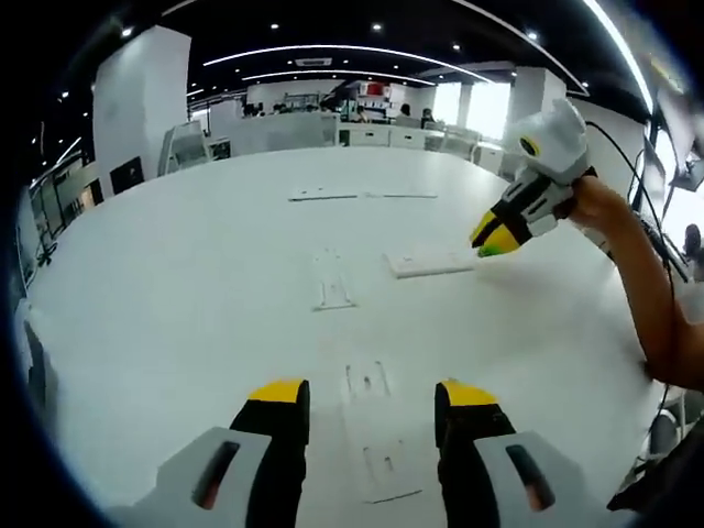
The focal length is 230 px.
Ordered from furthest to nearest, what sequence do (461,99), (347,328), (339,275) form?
(461,99) → (339,275) → (347,328)

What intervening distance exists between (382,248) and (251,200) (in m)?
0.27

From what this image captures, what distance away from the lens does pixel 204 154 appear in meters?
1.59

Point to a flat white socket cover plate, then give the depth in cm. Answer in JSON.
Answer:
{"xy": [372, 446], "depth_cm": 11.2}

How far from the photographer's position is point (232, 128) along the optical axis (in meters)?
0.77

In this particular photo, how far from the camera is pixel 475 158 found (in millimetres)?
2290

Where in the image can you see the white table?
(165, 331)

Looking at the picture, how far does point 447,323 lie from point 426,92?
6.61 m

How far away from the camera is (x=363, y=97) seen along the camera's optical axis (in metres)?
4.54

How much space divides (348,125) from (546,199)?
2.35 metres

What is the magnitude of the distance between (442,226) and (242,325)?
29.6cm

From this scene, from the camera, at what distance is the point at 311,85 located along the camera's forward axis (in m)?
4.41

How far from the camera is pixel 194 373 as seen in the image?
13.0cm

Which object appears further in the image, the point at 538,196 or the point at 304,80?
the point at 304,80

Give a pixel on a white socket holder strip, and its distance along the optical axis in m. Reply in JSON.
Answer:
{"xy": [431, 264], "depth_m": 0.253}

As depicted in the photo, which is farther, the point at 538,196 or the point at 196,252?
the point at 196,252

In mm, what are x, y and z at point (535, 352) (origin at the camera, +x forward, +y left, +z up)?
(165, -156, -75)

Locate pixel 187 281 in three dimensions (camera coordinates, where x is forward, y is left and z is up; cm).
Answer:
(20.5, 20.2, -1.1)

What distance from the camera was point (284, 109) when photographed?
4.59 metres

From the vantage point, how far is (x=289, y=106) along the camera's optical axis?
4590mm
